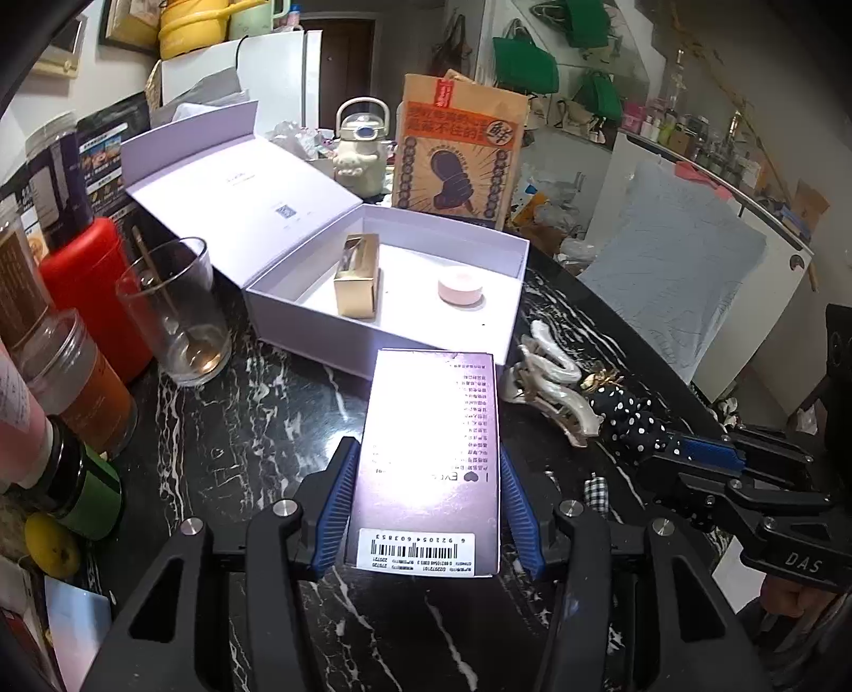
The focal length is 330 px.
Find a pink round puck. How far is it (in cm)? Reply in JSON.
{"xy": [459, 287], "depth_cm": 32.9}
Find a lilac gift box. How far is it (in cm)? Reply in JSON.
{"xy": [427, 486], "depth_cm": 10.3}
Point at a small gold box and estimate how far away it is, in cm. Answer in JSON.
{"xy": [356, 279], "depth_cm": 28.0}
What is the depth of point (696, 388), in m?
1.234
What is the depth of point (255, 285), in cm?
25.6
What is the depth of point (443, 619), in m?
0.147
